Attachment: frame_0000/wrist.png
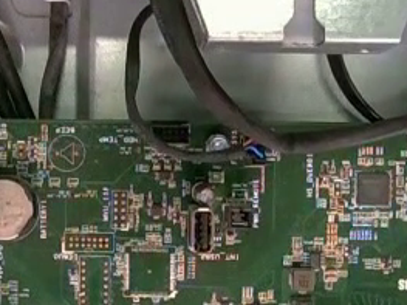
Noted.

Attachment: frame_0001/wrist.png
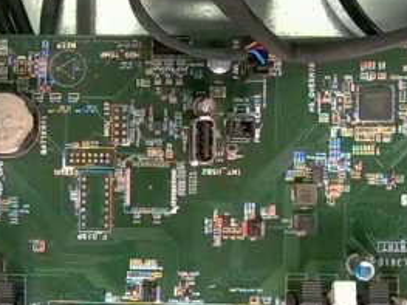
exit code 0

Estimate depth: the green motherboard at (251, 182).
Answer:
~20.6 cm
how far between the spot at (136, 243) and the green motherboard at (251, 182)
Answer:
~4.3 cm
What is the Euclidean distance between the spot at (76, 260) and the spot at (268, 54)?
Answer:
~9.4 cm
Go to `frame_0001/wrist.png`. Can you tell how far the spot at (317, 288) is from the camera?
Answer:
~18.9 cm
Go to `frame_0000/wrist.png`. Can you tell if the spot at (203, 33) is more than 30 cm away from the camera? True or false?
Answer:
false
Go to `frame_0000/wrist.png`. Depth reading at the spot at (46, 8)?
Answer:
~22.1 cm
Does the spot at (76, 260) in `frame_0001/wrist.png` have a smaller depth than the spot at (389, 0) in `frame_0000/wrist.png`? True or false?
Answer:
false
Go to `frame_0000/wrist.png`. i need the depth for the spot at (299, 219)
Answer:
~20.9 cm
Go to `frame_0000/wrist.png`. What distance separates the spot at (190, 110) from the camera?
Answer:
~21.9 cm
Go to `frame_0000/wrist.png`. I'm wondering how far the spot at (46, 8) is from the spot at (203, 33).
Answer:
~11.4 cm
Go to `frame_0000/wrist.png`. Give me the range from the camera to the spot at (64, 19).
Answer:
~21.7 cm
